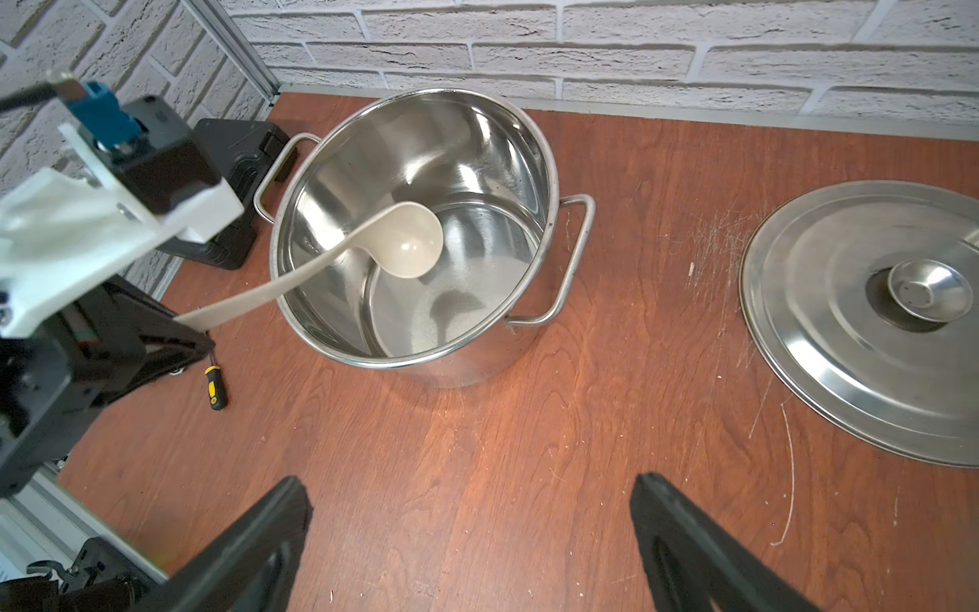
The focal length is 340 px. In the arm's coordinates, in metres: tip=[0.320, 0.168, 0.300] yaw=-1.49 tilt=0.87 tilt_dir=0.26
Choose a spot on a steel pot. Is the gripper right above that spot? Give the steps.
Steel pot: at (477, 133)
Where the gripper would land: (533, 465)
Error right in the image ≈ -0.034 m
Error up in the image ≈ 0.305 m
Image right, in the arm's axes = (cos(yaw), sin(yaw)) = (cos(-1.49), sin(-1.49)) = (0.081, -0.997)
Image up, in the arm's axes = (-sin(yaw), cos(yaw)) = (0.997, 0.081)
Move = error right × image right + error up × image up = -0.034 × (0.081, -0.997) + 0.305 × (0.997, 0.081) = (0.301, 0.059) m
New position = tip + move = (0.320, 0.168) + (0.301, 0.059) = (0.621, 0.227) m
Length of the move = √(0.301² + 0.059²) = 0.307 m
Lined up (within 0.02 m)? 0.307 ≥ 0.02, so no
